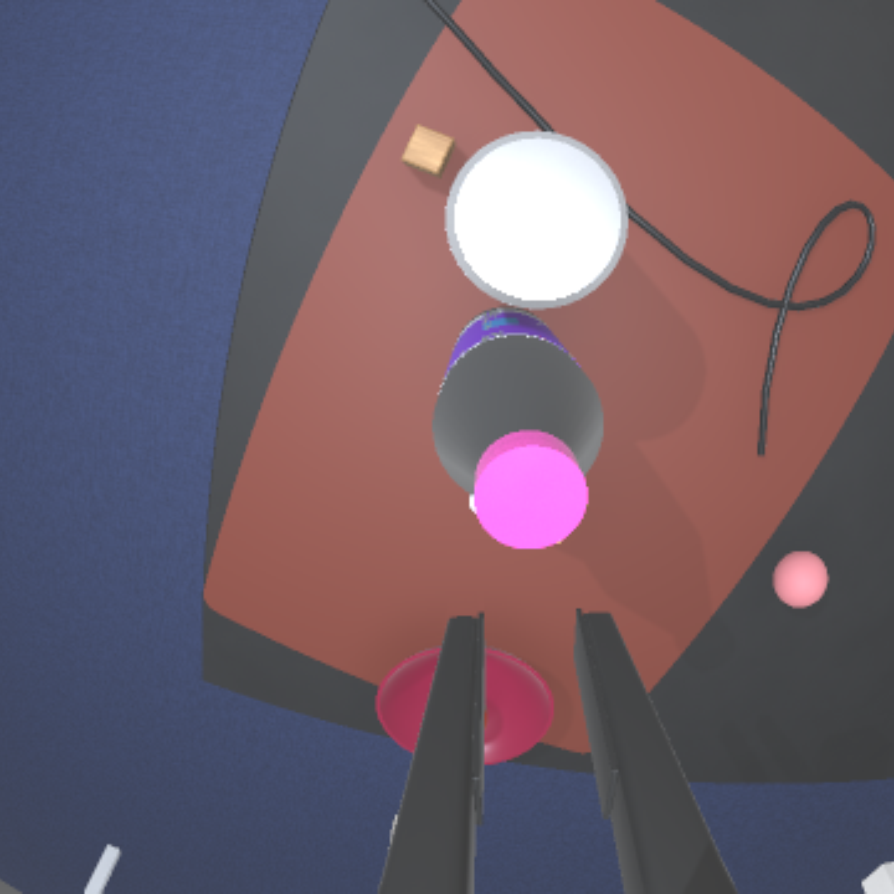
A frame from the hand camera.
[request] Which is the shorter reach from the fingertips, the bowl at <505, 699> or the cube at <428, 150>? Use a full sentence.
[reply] Of the bowl at <505, 699> and the cube at <428, 150>, the one with less distance to the fingertips is the cube.
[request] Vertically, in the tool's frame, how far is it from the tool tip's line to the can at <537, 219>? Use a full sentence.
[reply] The TCP, moving up or down in the tool frame to center on the can at <537, 219>, needs to go 0.089 meters up.
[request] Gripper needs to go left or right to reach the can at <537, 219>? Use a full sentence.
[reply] Aligning the TCP with the can at <537, 219> requires a shift to the right.
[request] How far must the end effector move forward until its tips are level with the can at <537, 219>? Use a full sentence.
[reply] Moving straight along its axis, the tool tip reaches the level of the can at <537, 219> after 0.136 meters.
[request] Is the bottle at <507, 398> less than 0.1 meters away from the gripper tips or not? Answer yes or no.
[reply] yes
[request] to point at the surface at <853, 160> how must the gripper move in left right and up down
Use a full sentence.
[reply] Lining the jaws up with the surface at <853, 160> requires a translation of 0.234 meters to the right and 0.161 meters up.
